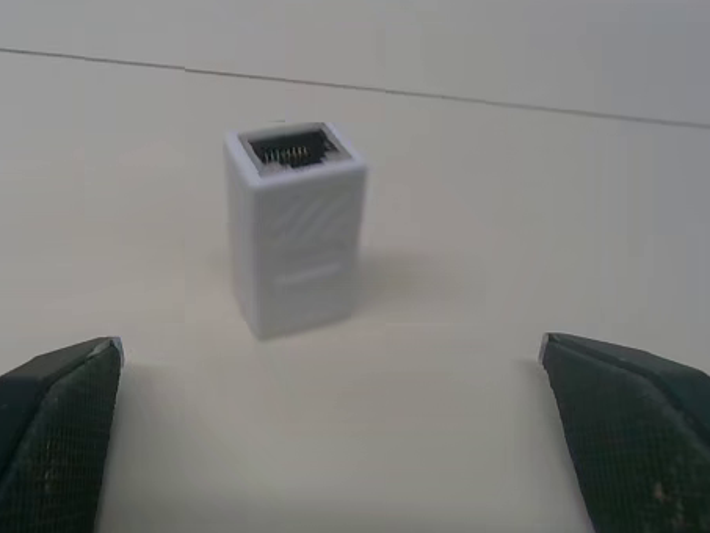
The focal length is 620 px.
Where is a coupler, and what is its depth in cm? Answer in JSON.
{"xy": [297, 228], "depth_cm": 10.6}
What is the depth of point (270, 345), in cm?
12.3
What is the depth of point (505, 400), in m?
0.11
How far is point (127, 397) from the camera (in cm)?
11.4
